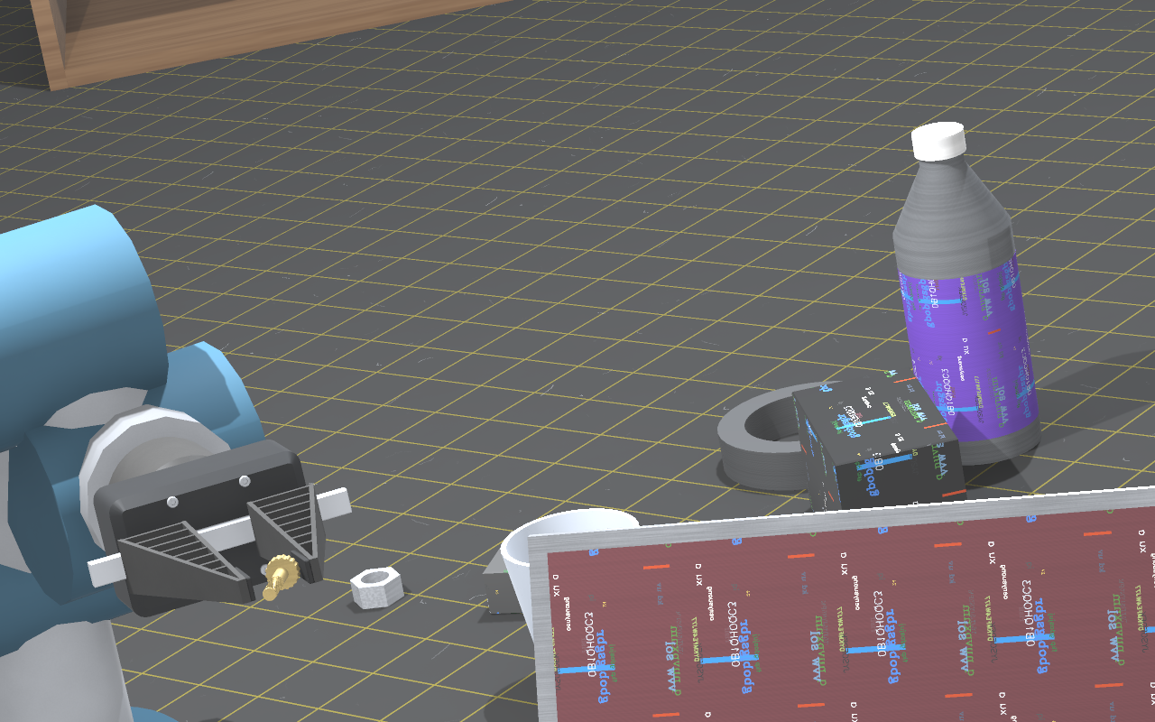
> Between point 169,337 and the box at 876,444, which is further from where the shot was taken?
Point 169,337
> What is the direct line distance between the bottle at 965,302 and the nut at 377,587, in cm?
37 cm
> Depth to the bottle at 965,302, please. (Unit: cm)
242 cm
> Tell me by how much the nut at 377,587 is farther from the camera than point 142,514. (Unit: cm)
52 cm
> The bolt at 281,576 is how far from the camera, in cm?
180 cm
